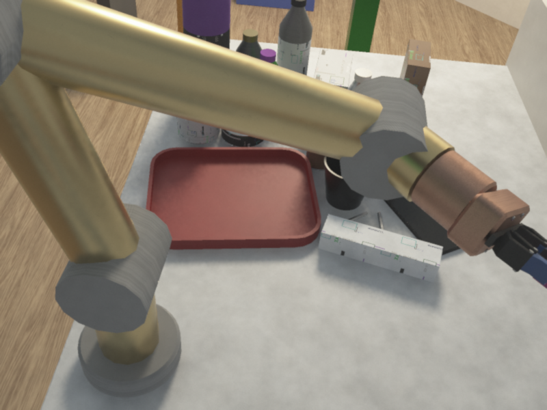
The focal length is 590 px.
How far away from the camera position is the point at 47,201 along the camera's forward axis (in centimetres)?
52.9

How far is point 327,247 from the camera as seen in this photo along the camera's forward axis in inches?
35.77

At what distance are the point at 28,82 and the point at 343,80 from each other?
775mm

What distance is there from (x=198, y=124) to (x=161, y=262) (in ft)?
1.495

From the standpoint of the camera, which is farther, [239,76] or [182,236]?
[182,236]

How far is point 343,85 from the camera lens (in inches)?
44.59

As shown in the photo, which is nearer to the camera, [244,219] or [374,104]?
[374,104]

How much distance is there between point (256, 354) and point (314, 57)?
79.5 centimetres

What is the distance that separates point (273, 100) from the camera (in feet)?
1.791

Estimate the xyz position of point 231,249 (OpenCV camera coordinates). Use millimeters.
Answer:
(-65, 68, 905)

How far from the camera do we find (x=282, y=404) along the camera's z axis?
0.726m

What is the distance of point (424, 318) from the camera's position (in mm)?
836

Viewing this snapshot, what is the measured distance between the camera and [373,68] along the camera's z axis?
1.328 meters

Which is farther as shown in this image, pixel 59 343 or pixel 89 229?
pixel 59 343

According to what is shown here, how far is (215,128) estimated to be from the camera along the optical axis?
107.4 cm

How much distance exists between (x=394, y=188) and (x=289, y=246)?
0.302 metres

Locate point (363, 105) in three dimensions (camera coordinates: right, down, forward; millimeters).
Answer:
(93, -103, 605)
